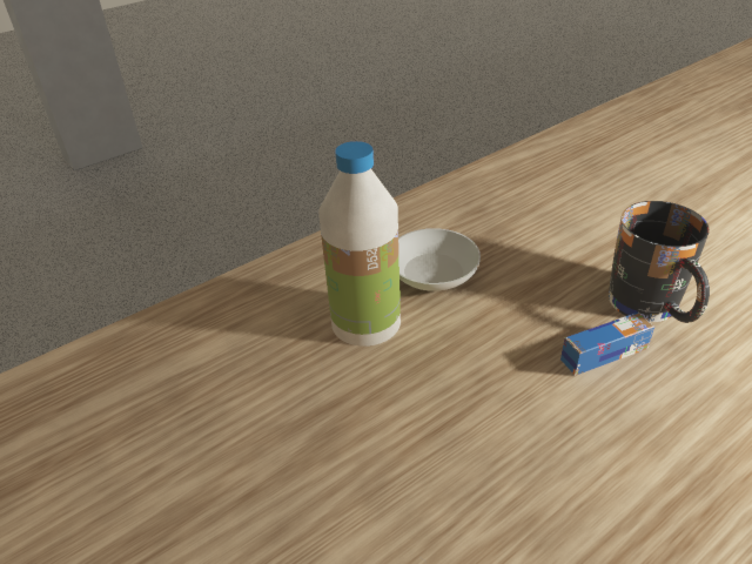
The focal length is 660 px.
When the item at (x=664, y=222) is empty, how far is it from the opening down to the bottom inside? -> 0.086 m.
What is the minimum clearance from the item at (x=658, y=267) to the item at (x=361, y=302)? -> 0.203 m.
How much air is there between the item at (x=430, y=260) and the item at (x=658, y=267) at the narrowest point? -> 0.127 m.
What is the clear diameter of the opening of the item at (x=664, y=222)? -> 0.071 m.
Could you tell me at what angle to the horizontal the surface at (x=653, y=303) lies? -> 86°.
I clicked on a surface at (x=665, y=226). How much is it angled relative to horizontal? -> 88°.
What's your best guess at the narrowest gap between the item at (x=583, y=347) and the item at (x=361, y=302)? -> 0.151 m.
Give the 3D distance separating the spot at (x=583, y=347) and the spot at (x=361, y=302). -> 0.195 m.
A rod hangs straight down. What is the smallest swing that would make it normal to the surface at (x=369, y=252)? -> 90°.
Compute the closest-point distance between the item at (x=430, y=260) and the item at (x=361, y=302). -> 0.016 m.
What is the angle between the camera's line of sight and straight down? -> 51°.
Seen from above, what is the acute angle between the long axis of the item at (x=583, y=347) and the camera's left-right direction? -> 23°.
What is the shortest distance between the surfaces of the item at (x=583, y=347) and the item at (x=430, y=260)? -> 0.117 m.
